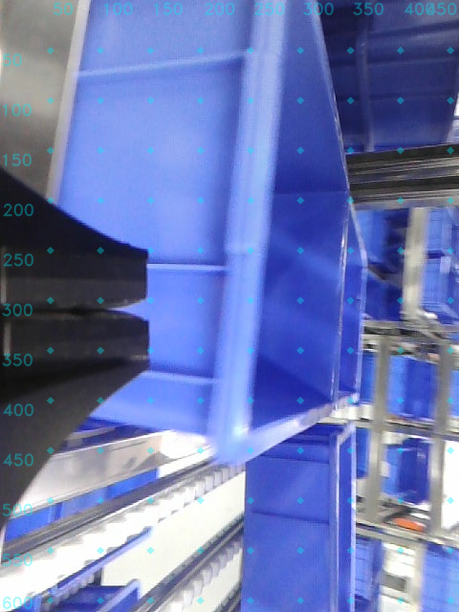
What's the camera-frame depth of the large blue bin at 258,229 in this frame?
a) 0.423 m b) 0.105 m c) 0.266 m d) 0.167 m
c
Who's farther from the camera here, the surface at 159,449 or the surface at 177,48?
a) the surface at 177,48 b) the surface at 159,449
b
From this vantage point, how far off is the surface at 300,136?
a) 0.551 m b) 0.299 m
a
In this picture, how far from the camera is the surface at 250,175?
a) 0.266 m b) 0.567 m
a
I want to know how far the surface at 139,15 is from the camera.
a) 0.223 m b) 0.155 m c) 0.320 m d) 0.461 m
c
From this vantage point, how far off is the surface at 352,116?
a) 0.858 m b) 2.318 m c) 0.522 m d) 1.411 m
a
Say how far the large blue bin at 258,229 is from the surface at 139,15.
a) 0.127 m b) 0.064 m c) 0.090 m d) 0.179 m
d
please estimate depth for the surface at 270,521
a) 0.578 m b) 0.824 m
b
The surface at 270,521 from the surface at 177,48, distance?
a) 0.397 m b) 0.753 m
b
